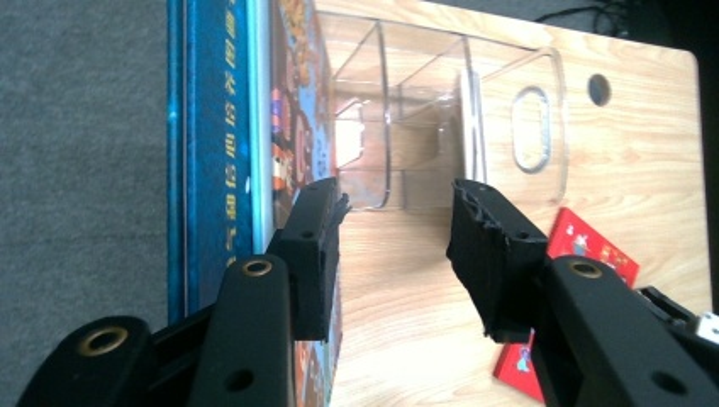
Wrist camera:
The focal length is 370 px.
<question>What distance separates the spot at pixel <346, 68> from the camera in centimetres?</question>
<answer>38.4 cm</answer>
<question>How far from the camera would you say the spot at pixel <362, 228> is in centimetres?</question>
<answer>40.3 cm</answer>
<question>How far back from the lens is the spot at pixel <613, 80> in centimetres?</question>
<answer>56.4 cm</answer>
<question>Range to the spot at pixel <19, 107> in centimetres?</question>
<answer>81.3 cm</answer>
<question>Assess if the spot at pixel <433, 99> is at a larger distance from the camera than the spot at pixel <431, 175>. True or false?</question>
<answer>true</answer>
